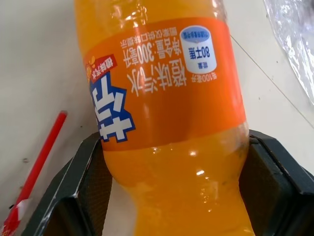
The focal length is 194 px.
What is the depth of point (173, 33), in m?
0.061
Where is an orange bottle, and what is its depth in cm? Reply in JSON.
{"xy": [167, 98], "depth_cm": 6.2}
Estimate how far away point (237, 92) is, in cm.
7.2
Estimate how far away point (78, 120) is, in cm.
9.2
